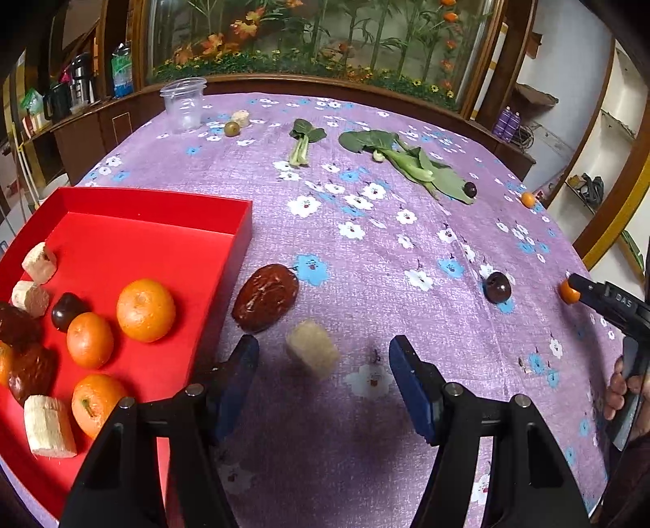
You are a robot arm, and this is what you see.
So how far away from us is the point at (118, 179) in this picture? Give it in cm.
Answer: It's roughly 21.5 cm from the lens.
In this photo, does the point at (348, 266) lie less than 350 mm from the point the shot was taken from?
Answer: Yes
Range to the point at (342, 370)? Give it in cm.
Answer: I'd estimate 13.4 cm.
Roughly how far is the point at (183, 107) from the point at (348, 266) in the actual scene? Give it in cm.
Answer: I get 36.1 cm.
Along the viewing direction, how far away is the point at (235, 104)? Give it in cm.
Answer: 41.7 cm from the camera.
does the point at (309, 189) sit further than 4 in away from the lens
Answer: Yes
